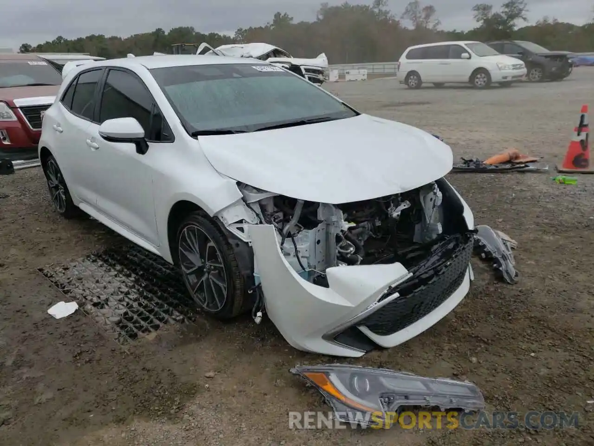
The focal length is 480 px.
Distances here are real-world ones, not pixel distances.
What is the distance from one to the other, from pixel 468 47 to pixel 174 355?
656 inches

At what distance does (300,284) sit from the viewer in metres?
2.49

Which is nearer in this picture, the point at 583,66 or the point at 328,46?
the point at 583,66

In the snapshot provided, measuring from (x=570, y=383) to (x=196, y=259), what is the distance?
231cm

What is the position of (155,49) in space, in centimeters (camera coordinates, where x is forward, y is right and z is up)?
(4841, -1421, 1741)

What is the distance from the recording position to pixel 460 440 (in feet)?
7.47

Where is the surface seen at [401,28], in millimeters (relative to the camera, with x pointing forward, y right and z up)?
(55312, 11982, 22290)

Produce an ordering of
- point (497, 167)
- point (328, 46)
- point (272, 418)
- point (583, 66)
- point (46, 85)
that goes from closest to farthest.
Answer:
point (272, 418)
point (497, 167)
point (46, 85)
point (583, 66)
point (328, 46)

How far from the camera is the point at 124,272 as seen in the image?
13.3 feet

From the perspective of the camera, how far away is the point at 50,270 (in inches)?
165

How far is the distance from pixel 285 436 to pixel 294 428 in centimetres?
7

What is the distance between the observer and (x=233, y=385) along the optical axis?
106 inches

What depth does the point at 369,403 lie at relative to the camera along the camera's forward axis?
7.75 ft

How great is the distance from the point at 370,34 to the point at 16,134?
5160cm

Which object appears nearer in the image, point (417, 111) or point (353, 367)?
point (353, 367)

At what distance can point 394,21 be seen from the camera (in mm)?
57281

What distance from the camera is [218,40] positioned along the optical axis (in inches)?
2057

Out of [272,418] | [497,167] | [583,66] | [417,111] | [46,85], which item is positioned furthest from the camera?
[583,66]

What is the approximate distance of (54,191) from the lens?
536cm

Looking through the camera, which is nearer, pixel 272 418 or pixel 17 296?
pixel 272 418

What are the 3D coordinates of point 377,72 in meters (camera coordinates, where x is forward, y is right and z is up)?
(31.05, 5.20, 9.68)

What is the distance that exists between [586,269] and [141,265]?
363 cm

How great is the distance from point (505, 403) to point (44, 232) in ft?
15.2
